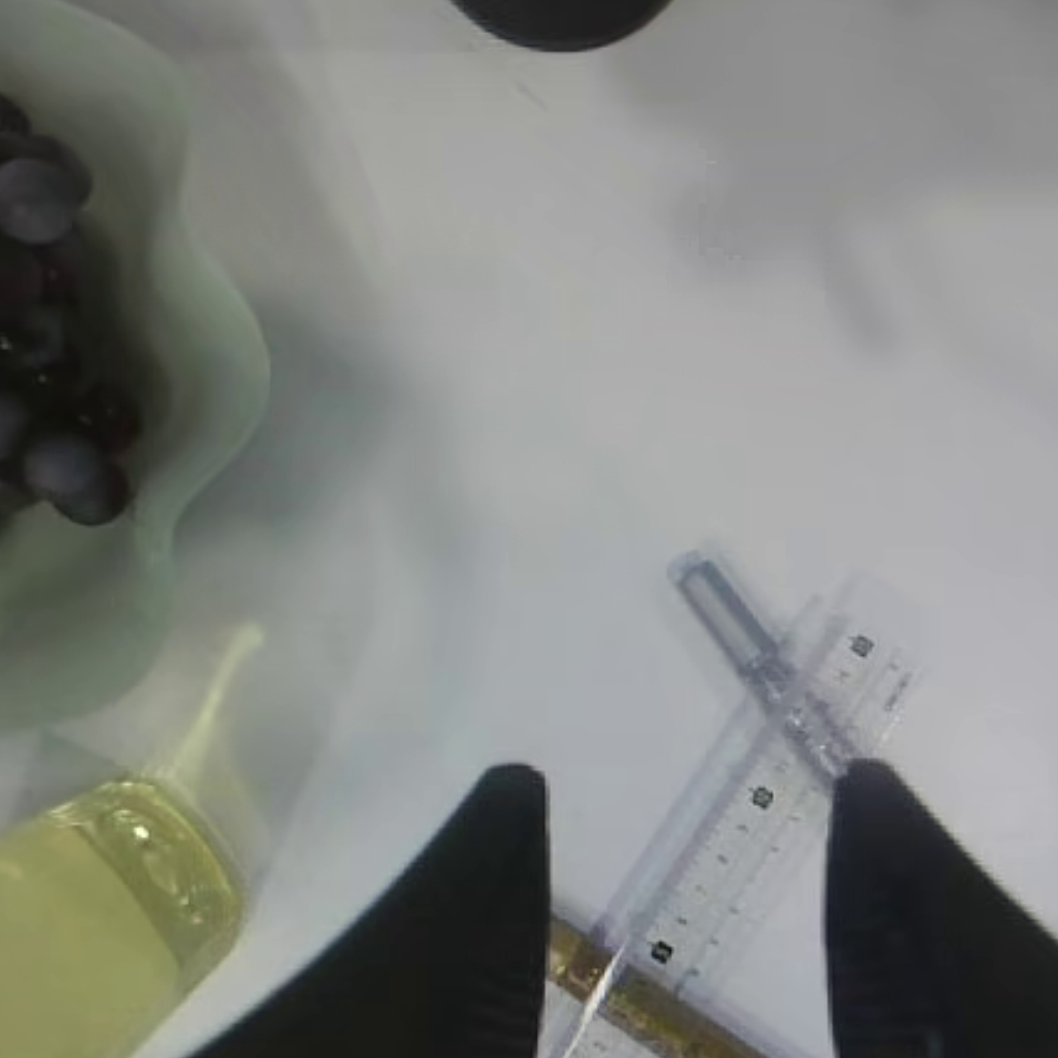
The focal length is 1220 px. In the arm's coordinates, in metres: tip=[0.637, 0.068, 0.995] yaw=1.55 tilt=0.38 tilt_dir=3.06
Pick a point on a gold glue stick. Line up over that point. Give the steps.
Gold glue stick: at (692, 1051)
Going straight down, the gripper lands at: (660, 650)
Offset right in the picture ≈ 0.009 m
Offset up in the picture ≈ -0.109 m
Picture right, in the arm's axes = (cos(yaw), sin(yaw)) = (cos(1.55), sin(1.55)) = (0.021, 1.000)
Picture up, in the arm's axes = (-sin(yaw), cos(yaw)) = (-1.000, 0.021)
Move = offset right · picture right + offset up · picture up = 0.009 · (0.021, 1.000) + (-0.109) · (-1.000, 0.021) = (0.109, 0.007) m
Goal = tip + move = (0.637, 0.068) + (0.109, 0.007) = (0.746, 0.075) m
Distance to move = √(0.109² + 0.007²) = 0.109 m
Lined up before moving (within 0.02 m)? 0.109 ≥ 0.02, so no
